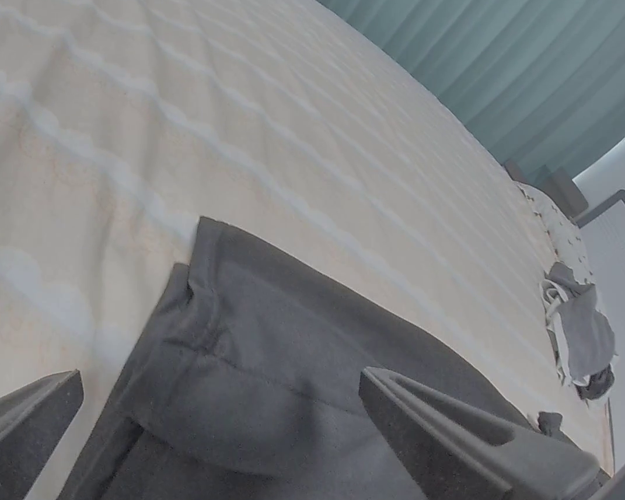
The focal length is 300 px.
Please estimate how far pixel (x=42, y=451) lies from pixel (x=233, y=117).
(a) 17.0cm (b) 11.7cm (c) 8.1cm (d) 24.6cm

(d) 24.6cm

what is distance of pixel (x=42, y=451) to the camera
(a) 7.7cm (b) 5.0cm

(b) 5.0cm

Do you think pixel (x=233, y=117) or pixel (x=390, y=174) is closer to the camera?
(a) pixel (x=390, y=174) (b) pixel (x=233, y=117)

(b) pixel (x=233, y=117)

Of pixel (x=261, y=31) and pixel (x=216, y=312), is the latter farther from the camera?
(a) Yes (b) No

(b) No

please estimate depth for pixel (x=161, y=81)
(a) 38.0cm (b) 19.7cm

(b) 19.7cm

In this picture, how far from the camera is pixel (x=314, y=171)?
(a) 12.2cm (b) 26.6cm

(b) 26.6cm

Any idea how far pixel (x=261, y=31) is from pixel (x=390, y=174)?
(a) 4.0cm (b) 28.3cm (c) 14.8cm (d) 7.7cm

(b) 28.3cm

